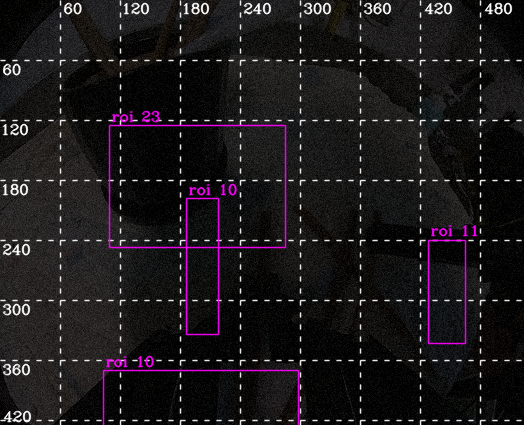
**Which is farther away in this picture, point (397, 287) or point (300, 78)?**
point (300, 78)

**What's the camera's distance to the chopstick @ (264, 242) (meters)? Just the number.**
0.139

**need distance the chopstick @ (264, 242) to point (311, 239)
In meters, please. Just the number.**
0.037

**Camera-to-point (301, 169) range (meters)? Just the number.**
0.181

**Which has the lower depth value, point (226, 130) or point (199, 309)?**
point (199, 309)

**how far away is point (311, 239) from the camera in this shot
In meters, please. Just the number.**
0.150

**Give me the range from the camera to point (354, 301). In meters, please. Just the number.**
0.132

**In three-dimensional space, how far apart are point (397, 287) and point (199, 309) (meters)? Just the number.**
0.161

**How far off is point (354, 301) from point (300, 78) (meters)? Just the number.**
0.312

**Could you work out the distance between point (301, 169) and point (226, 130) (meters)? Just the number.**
0.087

